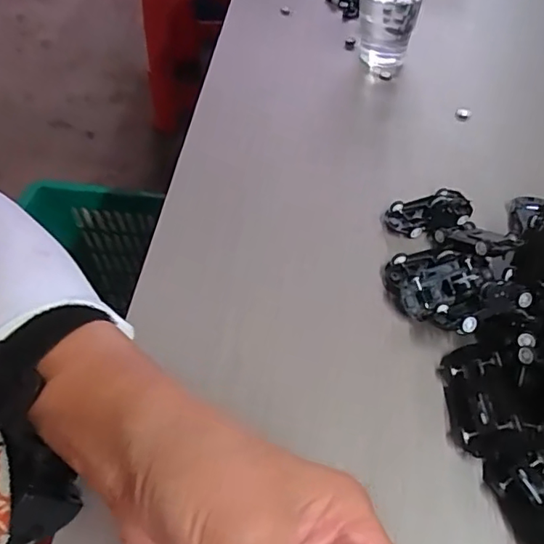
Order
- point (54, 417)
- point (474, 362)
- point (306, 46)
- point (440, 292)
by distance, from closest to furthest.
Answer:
point (54, 417) < point (474, 362) < point (440, 292) < point (306, 46)

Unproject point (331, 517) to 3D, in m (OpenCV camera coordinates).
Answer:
(0.020, 0.082, 0.177)

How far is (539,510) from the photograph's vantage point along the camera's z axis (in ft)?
0.80

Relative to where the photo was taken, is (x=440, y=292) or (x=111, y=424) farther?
(x=440, y=292)

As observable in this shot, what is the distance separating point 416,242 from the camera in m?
0.37

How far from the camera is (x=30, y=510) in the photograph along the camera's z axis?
0.803ft

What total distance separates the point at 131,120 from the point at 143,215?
83.8cm

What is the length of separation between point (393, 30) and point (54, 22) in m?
1.89

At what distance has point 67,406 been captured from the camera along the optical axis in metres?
0.22

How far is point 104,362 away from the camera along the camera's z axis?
22.7 centimetres

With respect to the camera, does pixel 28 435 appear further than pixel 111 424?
Yes

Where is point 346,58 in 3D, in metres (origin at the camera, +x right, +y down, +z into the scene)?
(0.075, -0.209, 0.530)

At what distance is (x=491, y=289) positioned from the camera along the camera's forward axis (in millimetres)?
307

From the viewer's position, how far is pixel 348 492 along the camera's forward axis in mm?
188

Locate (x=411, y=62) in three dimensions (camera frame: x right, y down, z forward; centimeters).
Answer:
(13.6, -20.2, 51.5)

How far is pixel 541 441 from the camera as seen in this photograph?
26.3 centimetres

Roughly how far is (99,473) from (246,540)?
0.07m

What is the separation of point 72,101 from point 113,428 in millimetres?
1721

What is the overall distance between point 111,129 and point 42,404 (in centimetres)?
153.7

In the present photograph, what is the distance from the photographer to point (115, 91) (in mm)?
1697

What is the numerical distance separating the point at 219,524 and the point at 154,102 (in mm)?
1556

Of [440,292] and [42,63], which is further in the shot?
[42,63]

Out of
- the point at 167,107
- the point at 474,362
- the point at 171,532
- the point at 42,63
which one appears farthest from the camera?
the point at 42,63
